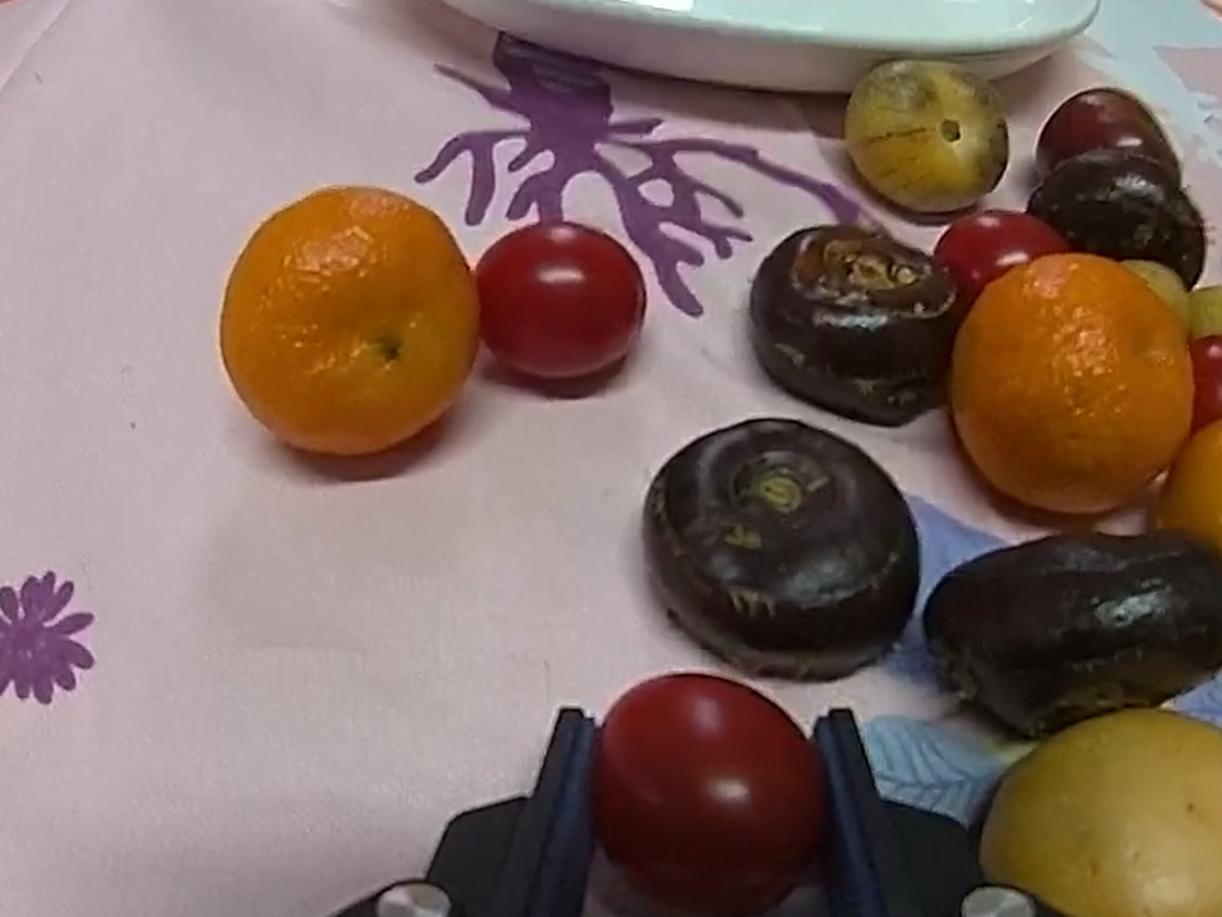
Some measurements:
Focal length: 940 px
Input: If you ran a tape measure from the lens to each object, which of the cherry tomato at <561, 288> or the yellow round fruit at <1143, 823> would give the larger reading? Return JSON.
Output: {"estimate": "the cherry tomato"}
Input: If a scanner bar swept this photo starting at its right side, which would it pass over later, the yellow round fruit at <1143, 823> or the cherry tomato at <561, 288>? Return JSON.
Output: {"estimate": "the cherry tomato"}
Input: Reading across the image the way English is read, which one comes later, the yellow round fruit at <1143, 823> or the dark oblong fruit at <780, 549>? Return JSON.
Output: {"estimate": "the yellow round fruit"}
Input: If the image's left-right axis were kept as is, which side of the cherry tomato at <561, 288> would the dark oblong fruit at <780, 549> be on: left or right? Return JSON.
Output: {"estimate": "right"}
Input: In top-left-origin pixel coordinates, is the y of the yellow round fruit at <1143, 823> minus the y of the cherry tomato at <561, 288> negative or positive? Return JSON.
Output: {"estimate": "positive"}
Input: If the picture were mirrored top-to-bottom, would the dark oblong fruit at <780, 549> then sit nearer the bottom edge than the cherry tomato at <561, 288>? Return JSON.
Output: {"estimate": "no"}
